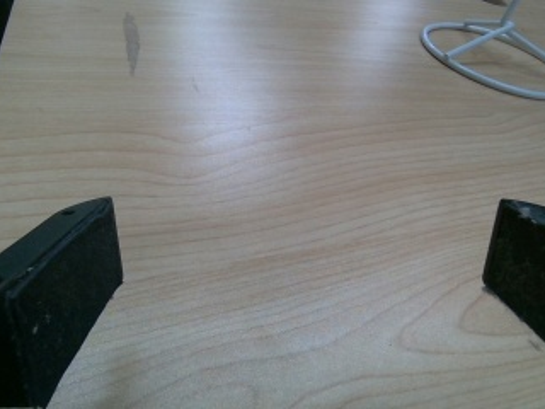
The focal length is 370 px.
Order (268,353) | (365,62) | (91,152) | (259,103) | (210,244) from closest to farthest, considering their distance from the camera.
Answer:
1. (268,353)
2. (210,244)
3. (91,152)
4. (259,103)
5. (365,62)

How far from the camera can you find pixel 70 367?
106mm

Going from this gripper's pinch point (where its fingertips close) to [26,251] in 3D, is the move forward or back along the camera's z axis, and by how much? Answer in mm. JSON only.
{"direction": "back", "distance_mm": 48}

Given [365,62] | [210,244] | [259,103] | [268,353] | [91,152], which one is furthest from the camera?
[365,62]

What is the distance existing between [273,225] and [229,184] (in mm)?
30

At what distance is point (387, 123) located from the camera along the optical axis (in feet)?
0.76

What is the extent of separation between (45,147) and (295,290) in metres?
0.13

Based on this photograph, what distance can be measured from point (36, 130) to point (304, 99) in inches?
5.82

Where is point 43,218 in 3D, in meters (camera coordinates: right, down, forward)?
(-0.088, 0.006, 0.139)

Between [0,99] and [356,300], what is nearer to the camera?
[356,300]

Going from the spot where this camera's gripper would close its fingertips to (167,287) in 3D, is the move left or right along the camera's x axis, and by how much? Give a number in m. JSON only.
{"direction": "left", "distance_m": 0.044}

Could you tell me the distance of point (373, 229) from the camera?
6.61 inches

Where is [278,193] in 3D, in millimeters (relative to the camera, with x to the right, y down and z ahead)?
(3, -5, 172)

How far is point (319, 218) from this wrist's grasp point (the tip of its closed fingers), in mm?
56

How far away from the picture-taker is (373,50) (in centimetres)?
30.6

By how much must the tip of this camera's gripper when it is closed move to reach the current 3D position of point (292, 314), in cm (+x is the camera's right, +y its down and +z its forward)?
(0.0, 3.7, 2.0)

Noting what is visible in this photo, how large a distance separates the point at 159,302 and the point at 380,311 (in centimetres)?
8.1

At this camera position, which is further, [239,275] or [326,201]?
[326,201]

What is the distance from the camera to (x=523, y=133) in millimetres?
255

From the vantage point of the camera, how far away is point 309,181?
0.18 m

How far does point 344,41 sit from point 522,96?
14.7 cm

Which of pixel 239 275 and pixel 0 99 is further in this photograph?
pixel 0 99

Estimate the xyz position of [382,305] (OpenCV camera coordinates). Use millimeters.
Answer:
(42, 39, 141)

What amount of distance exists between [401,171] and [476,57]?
215 mm

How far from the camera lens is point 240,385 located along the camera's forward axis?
11.2cm

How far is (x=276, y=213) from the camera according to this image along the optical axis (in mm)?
163

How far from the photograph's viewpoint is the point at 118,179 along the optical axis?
6.26 inches
